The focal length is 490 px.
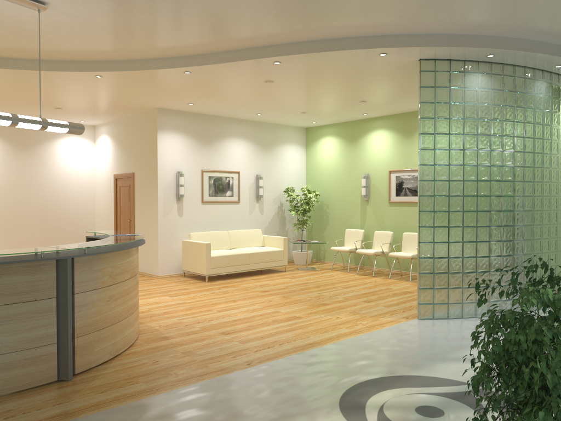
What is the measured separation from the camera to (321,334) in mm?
5625

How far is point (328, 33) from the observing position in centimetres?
570

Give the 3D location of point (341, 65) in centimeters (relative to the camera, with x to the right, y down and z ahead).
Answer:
(81, -194, 651)

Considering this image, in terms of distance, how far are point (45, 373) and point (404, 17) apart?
4.87 meters

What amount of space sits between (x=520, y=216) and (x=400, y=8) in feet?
11.1

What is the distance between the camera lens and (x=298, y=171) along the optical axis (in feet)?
39.7

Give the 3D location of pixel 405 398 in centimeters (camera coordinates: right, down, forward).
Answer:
(98, 147, 380)

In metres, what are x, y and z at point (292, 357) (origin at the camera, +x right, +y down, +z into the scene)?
(0.12, 1.45, 4.81)

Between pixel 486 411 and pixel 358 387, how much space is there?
2618 mm

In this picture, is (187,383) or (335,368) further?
(335,368)

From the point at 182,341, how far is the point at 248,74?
381 cm

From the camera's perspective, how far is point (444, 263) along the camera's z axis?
630 centimetres

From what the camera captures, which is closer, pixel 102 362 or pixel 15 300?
pixel 15 300

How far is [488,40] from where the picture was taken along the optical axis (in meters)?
5.77

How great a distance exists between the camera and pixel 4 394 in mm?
3892

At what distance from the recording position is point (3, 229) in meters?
10.6

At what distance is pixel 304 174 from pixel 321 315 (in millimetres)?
6150

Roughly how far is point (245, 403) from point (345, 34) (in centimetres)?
420

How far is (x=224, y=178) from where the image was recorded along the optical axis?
10.6 meters

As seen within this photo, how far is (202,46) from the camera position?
20.3 feet

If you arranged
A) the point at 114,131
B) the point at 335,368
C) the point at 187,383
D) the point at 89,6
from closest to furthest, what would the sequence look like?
the point at 187,383
the point at 335,368
the point at 89,6
the point at 114,131

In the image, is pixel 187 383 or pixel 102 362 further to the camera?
pixel 102 362

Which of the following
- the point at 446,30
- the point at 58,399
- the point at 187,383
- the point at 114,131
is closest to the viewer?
the point at 58,399
